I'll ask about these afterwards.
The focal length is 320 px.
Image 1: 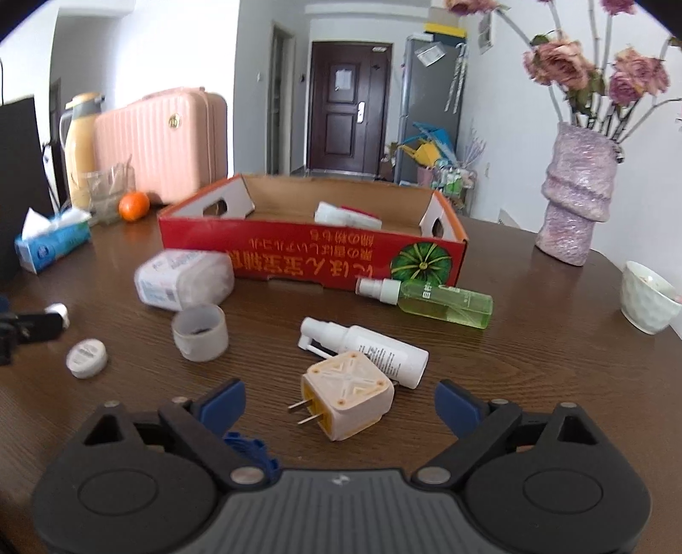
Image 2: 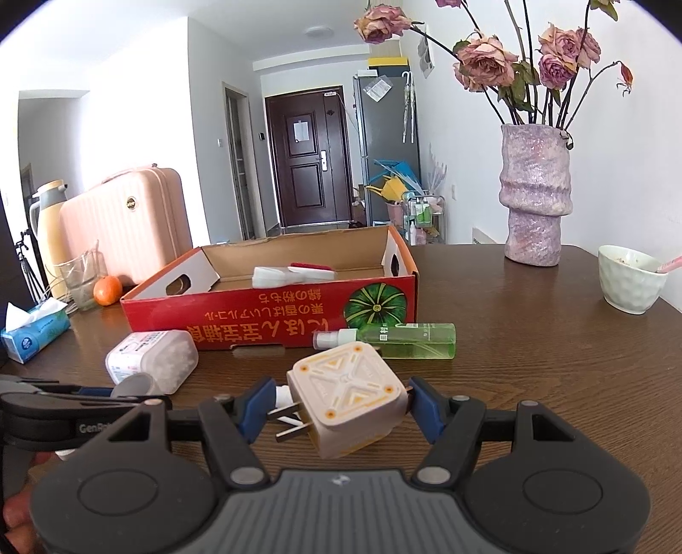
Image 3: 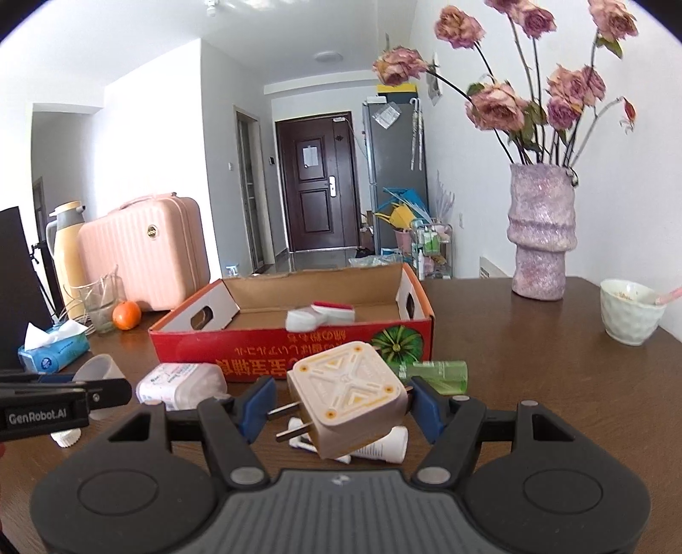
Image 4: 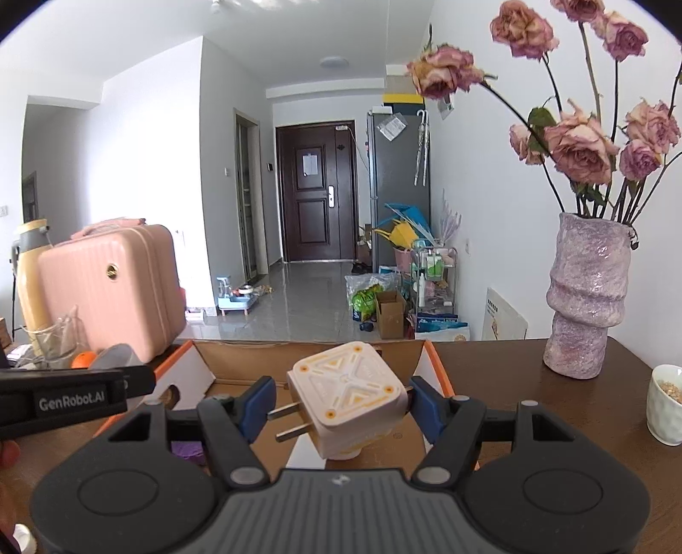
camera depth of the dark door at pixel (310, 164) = 431 centimetres
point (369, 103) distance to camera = 384 centimetres
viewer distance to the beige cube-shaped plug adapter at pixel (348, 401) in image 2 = 12 centimetres
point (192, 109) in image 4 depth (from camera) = 215 centimetres
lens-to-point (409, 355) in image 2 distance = 28 centimetres
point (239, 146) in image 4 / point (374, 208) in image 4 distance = 178 centimetres
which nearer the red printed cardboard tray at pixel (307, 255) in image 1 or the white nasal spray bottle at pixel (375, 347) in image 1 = the white nasal spray bottle
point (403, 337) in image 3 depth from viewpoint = 31 centimetres
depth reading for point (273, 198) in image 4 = 428 centimetres
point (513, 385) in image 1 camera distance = 22 centimetres
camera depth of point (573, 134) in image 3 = 35 centimetres
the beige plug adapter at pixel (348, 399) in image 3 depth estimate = 12 centimetres
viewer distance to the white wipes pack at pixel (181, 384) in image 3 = 27 centimetres
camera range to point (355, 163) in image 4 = 425 centimetres
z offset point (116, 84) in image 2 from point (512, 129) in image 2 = 158 centimetres
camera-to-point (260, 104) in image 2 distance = 385 centimetres
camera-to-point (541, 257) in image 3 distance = 47 centimetres
